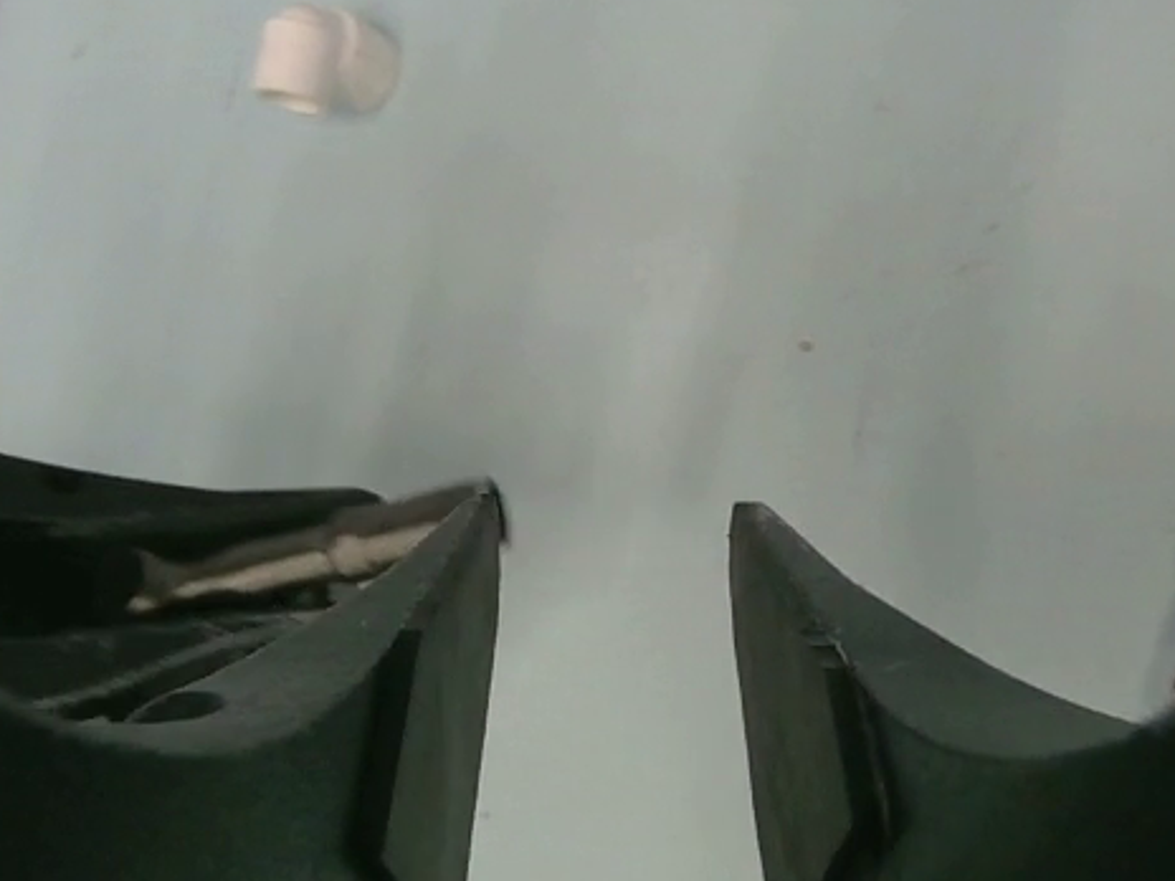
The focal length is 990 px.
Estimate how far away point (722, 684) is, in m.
0.343
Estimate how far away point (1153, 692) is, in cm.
28.3
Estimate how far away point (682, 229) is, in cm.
37.2
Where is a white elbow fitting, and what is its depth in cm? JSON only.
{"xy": [325, 62], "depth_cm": 41.4}
